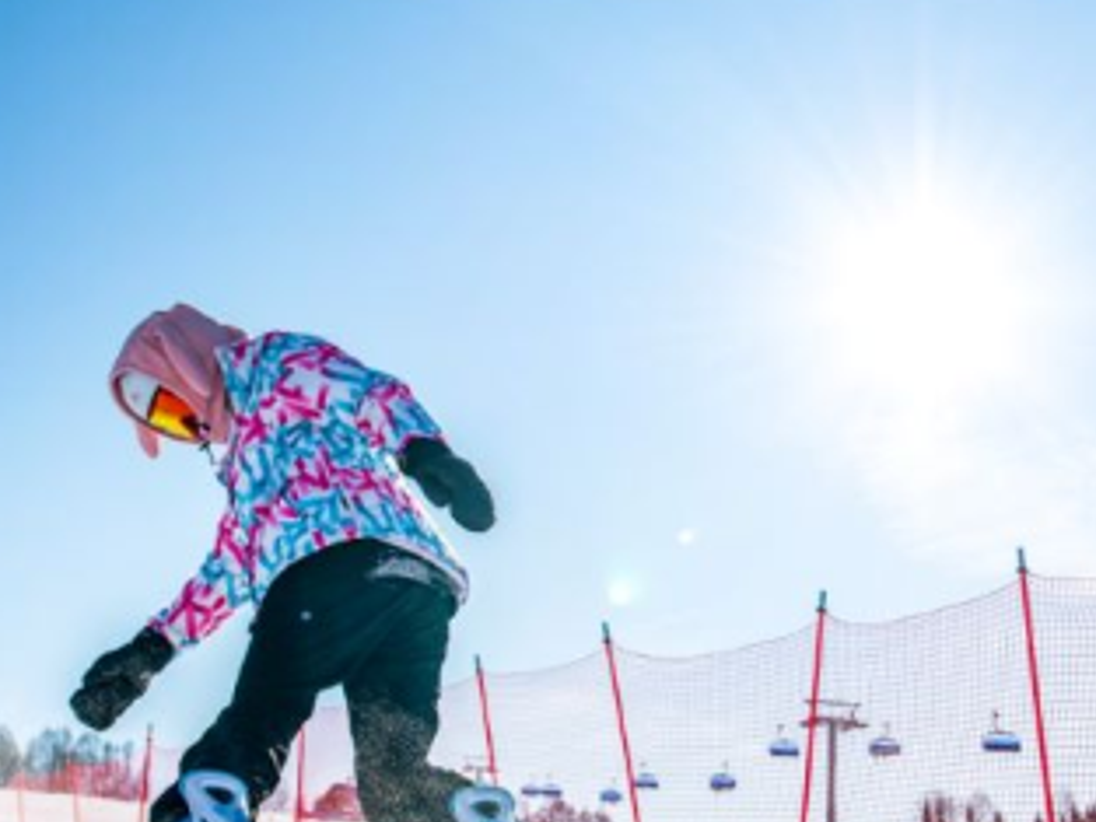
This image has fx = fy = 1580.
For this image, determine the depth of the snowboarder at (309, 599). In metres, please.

3.05

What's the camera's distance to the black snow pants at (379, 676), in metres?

3.10

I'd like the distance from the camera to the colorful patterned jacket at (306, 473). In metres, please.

3.16

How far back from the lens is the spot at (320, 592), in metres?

3.05

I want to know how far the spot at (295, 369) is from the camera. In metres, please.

3.25

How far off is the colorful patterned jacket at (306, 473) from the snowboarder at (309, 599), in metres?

0.27

